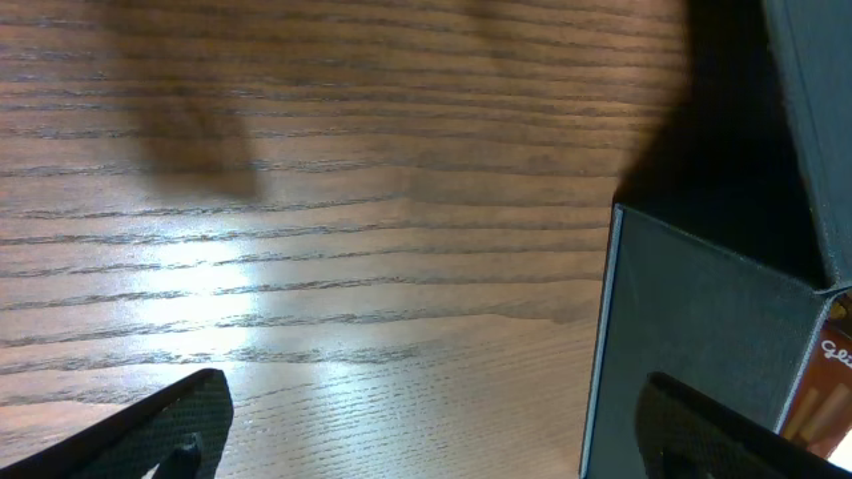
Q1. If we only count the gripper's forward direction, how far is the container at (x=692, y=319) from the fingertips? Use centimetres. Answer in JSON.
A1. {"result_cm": 6}

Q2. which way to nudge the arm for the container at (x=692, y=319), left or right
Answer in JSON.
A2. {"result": "right"}

